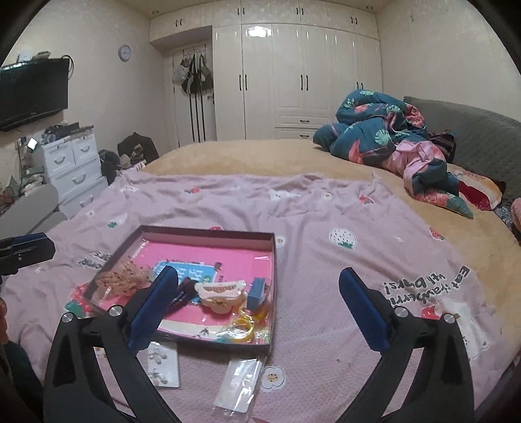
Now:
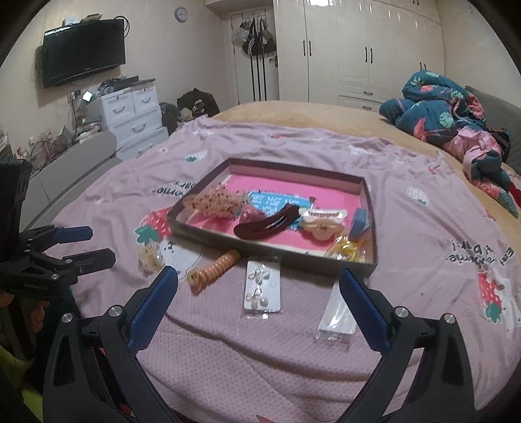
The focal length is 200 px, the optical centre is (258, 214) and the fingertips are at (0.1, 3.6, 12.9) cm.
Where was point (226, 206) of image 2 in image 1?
[131, 284]
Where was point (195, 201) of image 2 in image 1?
[106, 279]
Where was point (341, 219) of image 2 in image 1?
[238, 291]
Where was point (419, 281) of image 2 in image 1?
[336, 345]
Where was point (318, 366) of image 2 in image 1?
out of view
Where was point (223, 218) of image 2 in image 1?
[130, 295]
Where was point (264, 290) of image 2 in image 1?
[163, 368]
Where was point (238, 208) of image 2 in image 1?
[143, 284]
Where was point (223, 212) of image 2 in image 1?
[129, 290]
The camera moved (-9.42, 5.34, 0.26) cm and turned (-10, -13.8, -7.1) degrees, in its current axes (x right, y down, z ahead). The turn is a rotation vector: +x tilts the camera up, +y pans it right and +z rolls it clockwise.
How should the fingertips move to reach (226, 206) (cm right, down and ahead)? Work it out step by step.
Same point in image 1: (131, 284)
Lens distortion: too large to triangulate
Depth by eye ~ 31.1 cm
Right of the camera = (x - centre x) * depth / focal length = (226 - 258) * 31.1 / 200 = -5.0 cm
Down from the camera = (y - centre y) * depth / focal length = (206 - 214) * 31.1 / 200 = -1.2 cm
From the fingertips = (right, down, depth) - fingertips = (-5.0, -1.2, 31.1) - (0.1, 3.6, 12.9) = (-5.1, -4.8, 18.2) cm
Between the fingers? no
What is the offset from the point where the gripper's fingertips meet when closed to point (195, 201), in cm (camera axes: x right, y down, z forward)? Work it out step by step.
Same point in image 1: (106, 279)
Lens distortion: too large to triangulate
Depth by eye ~ 31.8 cm
Right of the camera ~ -10.4 cm
Down from the camera ~ -2.0 cm
From the fingertips = (right, down, depth) - fingertips = (-10.4, -2.0, 31.8) - (0.1, 3.6, 12.9) = (-10.5, -5.6, 18.9) cm
Between the fingers? no
